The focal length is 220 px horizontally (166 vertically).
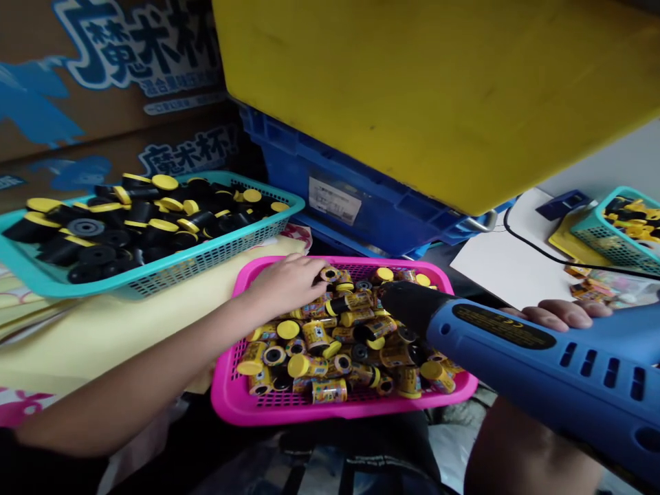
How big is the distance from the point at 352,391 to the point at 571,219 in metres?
0.85

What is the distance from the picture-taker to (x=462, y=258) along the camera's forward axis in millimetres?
1331

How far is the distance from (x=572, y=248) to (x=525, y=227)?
0.448 feet

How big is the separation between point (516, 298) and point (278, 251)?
1559 mm

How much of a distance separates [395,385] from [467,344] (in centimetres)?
21.2

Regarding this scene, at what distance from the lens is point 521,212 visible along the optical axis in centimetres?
66.4

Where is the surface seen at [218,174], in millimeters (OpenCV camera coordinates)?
(-235, -204, 470)

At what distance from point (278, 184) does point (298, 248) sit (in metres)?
0.18

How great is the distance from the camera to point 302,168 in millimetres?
355

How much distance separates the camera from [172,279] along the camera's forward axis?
1.003ft

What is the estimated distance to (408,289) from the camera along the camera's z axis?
22.9 centimetres

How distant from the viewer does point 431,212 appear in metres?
0.27

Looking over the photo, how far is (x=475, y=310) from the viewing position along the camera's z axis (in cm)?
16.8

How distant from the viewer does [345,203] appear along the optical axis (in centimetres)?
37.8

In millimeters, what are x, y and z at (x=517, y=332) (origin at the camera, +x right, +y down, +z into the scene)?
(126, 76, 139)

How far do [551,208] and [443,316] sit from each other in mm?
778

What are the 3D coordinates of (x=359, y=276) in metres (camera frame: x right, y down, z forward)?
(0.058, 0.072, 0.410)

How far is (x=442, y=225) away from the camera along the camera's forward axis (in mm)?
277
